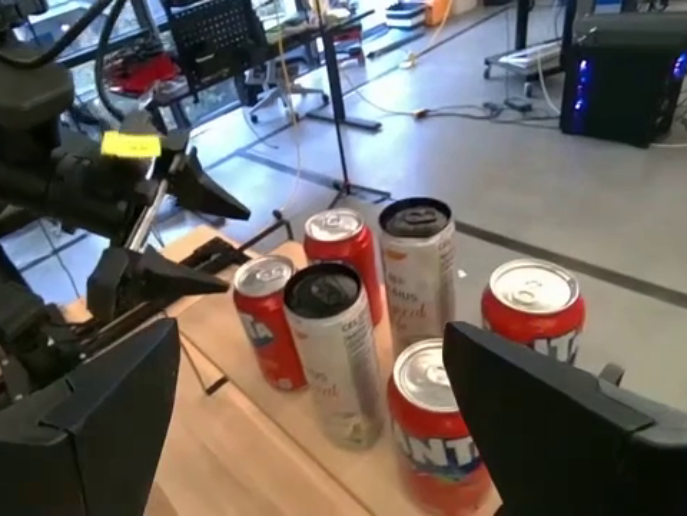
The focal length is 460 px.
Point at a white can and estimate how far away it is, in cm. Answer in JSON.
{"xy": [325, 301], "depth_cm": 30.4}
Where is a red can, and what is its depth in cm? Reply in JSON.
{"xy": [533, 303], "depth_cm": 30.4}
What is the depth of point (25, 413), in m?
0.06
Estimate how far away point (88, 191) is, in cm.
35.5
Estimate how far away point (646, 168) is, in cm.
226.2
